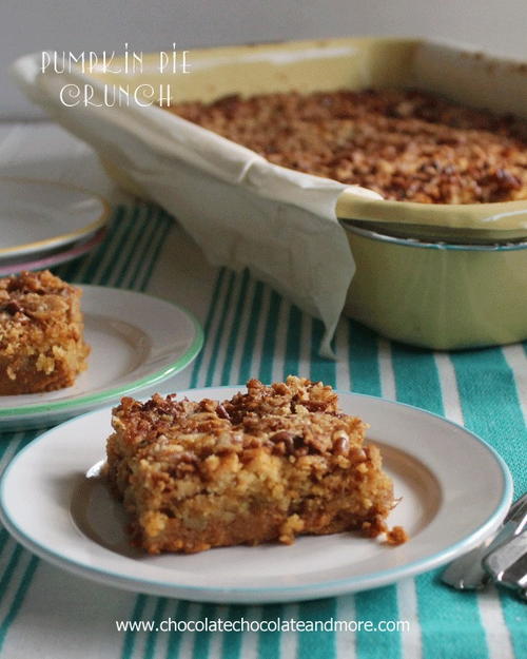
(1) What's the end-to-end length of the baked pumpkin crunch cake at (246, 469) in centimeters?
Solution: I'd guess 8.5 cm.
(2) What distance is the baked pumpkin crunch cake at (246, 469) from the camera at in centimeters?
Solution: That's 49.0 cm.
